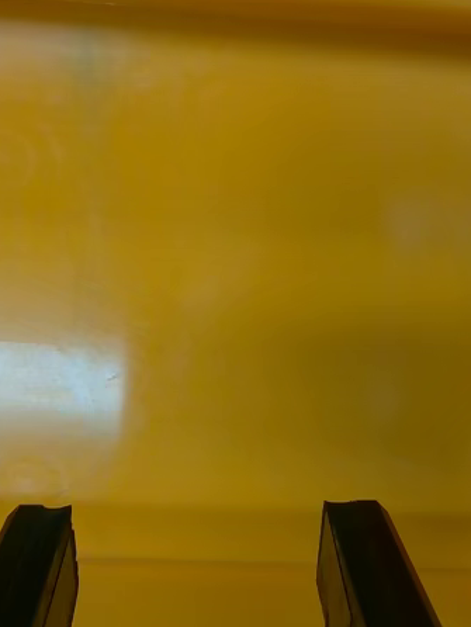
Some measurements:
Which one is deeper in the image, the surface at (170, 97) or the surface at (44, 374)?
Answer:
surface at (44, 374)
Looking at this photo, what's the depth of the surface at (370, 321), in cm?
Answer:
23.7
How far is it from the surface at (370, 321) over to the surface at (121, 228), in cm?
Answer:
11.0
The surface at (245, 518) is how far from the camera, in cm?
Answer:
28.9
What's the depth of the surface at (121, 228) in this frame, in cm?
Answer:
21.0
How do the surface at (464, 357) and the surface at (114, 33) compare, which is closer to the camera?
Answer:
surface at (114, 33)
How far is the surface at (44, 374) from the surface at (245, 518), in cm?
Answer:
12.6
